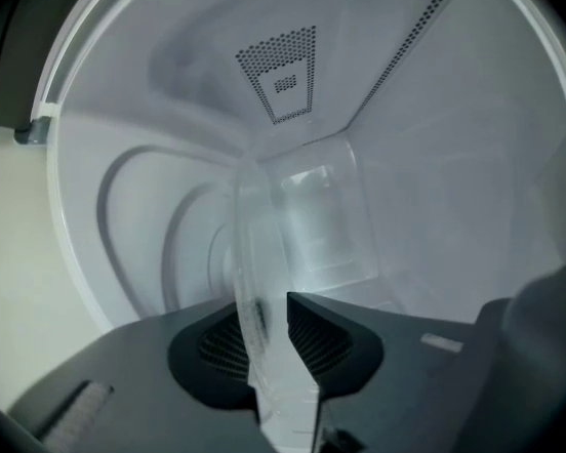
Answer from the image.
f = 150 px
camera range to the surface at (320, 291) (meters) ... 0.304
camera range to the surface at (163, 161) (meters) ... 0.080
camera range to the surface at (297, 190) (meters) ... 0.276
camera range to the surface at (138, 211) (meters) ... 0.066
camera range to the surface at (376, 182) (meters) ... 0.201
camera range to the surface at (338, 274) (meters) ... 0.291
